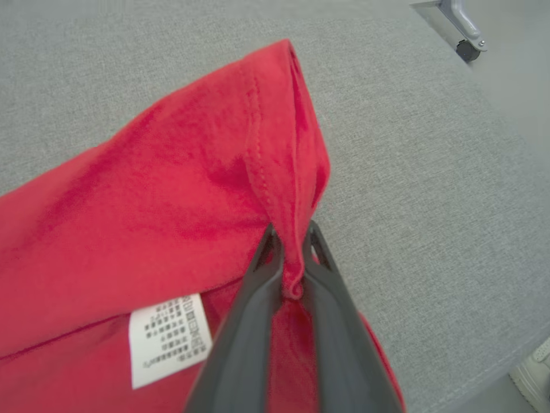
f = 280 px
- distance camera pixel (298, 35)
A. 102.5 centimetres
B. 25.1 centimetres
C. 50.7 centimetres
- B
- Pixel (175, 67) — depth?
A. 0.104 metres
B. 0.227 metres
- B
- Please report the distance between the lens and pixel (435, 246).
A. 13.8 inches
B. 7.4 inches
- B
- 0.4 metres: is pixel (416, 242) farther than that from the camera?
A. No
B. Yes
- A
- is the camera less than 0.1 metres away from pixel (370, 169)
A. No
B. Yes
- A
